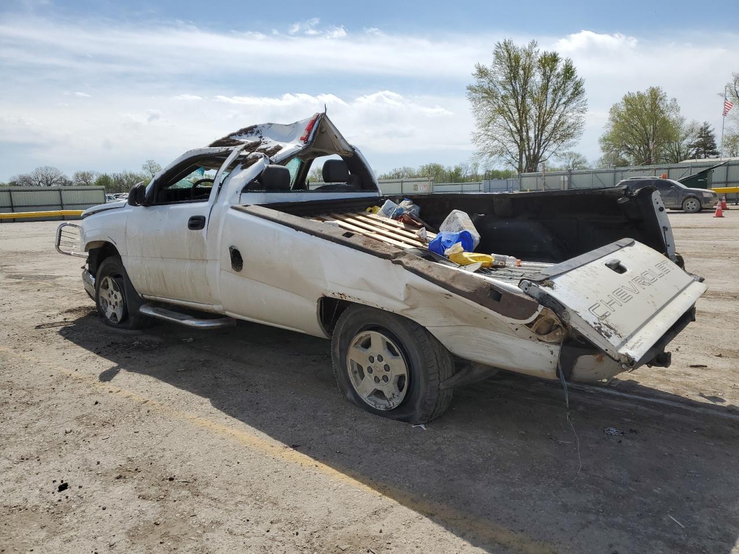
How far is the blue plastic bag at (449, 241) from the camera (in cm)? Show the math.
Edge pixels: (428, 245), (474, 241)
Actual span ≈ 34.0 cm
Span in the image = sqrt((474 - 428)^2 + (245 - 241)^2) = 46 px
Focal length ≈ 560 px
Distance from the camera = focal length * actual span / span in the image = 560 * 34.0 / 46 = 413.9 cm
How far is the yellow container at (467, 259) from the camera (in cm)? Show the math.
Edge pixels: (448, 257), (493, 261)
Actual span ≈ 31.7 cm
Span in the image = sqrt((493 - 448)^2 + (261 - 257)^2) = 45 px
Distance from the camera = focal length * actual span / span in the image = 560 * 31.7 / 45 = 394.5 cm
